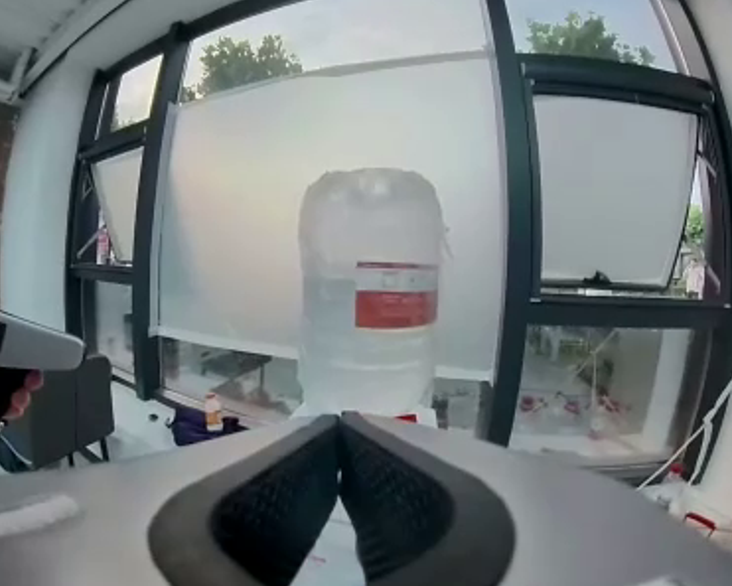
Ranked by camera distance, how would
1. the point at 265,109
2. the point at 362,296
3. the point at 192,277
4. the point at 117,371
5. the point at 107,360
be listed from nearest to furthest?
the point at 362,296 → the point at 107,360 → the point at 265,109 → the point at 192,277 → the point at 117,371

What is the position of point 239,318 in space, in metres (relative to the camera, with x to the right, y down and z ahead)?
(-0.550, 0.118, 1.233)

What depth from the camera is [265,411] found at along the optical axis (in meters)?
1.28

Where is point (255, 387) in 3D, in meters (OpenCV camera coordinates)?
(-0.496, 0.439, 1.279)

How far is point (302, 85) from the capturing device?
1.09 m

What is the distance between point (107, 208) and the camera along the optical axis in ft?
4.77

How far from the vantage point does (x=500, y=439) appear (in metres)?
0.93

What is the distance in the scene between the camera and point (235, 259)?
3.991ft

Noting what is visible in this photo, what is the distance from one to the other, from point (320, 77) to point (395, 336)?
1183 mm

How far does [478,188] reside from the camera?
3.198ft

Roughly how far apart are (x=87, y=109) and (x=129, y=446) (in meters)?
2.24

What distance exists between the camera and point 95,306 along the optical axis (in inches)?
62.50

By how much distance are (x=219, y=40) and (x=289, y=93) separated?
0.68 metres

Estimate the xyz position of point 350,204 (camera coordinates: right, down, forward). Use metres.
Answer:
(-0.023, -0.136, 0.443)

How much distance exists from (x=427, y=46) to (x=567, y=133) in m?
0.64

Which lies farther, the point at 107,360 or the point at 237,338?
the point at 237,338

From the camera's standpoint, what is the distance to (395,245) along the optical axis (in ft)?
1.42

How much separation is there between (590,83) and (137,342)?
227.9 cm

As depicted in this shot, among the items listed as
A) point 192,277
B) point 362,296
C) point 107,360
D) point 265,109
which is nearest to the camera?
point 362,296

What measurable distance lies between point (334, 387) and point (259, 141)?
3.741 feet

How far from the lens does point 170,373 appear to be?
4.601 ft

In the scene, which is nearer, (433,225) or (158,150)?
(433,225)

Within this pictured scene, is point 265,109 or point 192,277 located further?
point 192,277
